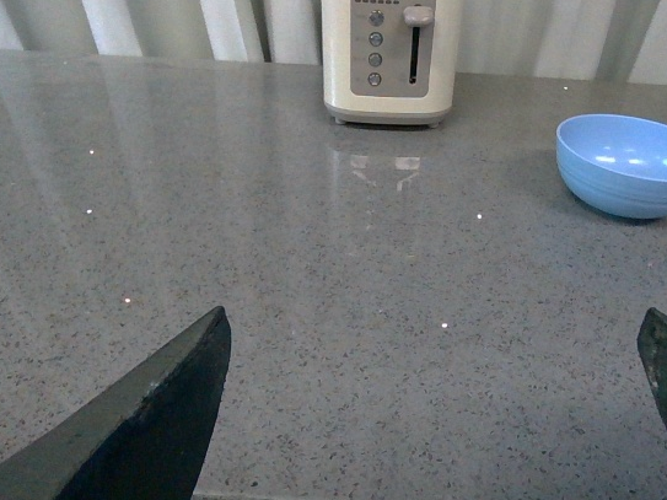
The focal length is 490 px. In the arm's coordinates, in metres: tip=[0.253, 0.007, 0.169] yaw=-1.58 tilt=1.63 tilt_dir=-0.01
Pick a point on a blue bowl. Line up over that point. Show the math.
Blue bowl: pixel (612, 177)
Where the gripper would land: below the picture
Gap right in the picture ~ 0.170 m
Gap up in the picture ~ 0.273 m
Picture right, in the arm's axes = (cos(yaw), sin(yaw)) = (cos(-1.58), sin(-1.58)) = (-0.009, -1.000)
Picture up, in the arm's axes = (-sin(yaw), cos(yaw)) = (1.000, -0.009)
Move = gap right * picture right + gap up * picture up = 0.170 * (-0.009, -1.000) + 0.273 * (1.000, -0.009) = (0.271, -0.172) m
Target = tip + move = (0.253, 0.007) + (0.271, -0.172) = (0.524, -0.165) m
Distance to move = sqrt(0.271**2 + (-0.172)**2) = 0.321 m
Lined up before moving (within 0.02 m)? 0.321 >= 0.02, so no
